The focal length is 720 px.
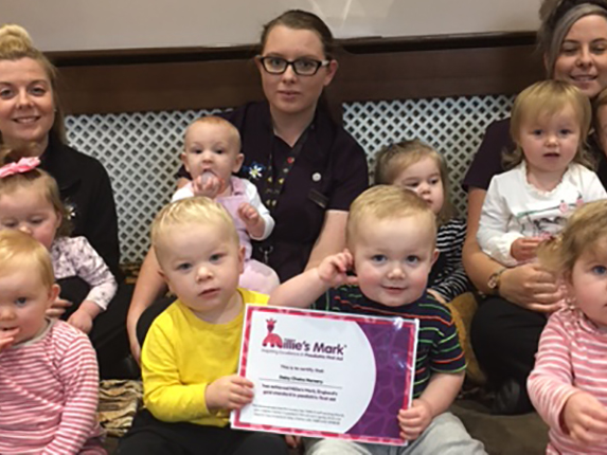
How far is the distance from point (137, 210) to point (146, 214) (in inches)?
1.6

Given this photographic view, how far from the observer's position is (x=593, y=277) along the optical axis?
1.36 m

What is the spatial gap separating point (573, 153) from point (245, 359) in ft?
3.67

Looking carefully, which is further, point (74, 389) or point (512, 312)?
point (512, 312)

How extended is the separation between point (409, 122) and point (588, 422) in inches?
65.0

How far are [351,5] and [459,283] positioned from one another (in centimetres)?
118

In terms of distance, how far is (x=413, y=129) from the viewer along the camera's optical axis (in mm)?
2724

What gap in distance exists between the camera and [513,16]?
9.11 feet

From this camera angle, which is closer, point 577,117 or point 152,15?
point 577,117

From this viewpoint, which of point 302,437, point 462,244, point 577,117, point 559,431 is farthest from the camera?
point 462,244

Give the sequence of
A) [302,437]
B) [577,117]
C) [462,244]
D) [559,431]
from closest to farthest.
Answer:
1. [559,431]
2. [302,437]
3. [577,117]
4. [462,244]

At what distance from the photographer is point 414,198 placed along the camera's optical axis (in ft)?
5.07

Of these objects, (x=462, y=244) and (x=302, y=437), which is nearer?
(x=302, y=437)

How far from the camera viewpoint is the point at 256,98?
2633 mm

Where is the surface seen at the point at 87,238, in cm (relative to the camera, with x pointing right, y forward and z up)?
(-66, 222, -3)

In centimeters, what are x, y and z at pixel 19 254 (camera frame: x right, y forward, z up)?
(-61, 157, -6)

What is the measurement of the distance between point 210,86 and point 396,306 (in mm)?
1385

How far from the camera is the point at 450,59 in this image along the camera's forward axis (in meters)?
2.61

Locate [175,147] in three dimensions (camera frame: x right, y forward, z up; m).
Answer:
(-0.48, 2.71, 0.30)

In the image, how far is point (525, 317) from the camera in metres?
1.92

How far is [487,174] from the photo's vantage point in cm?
223

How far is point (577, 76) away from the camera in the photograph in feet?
7.35

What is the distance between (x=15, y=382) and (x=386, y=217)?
2.90 ft
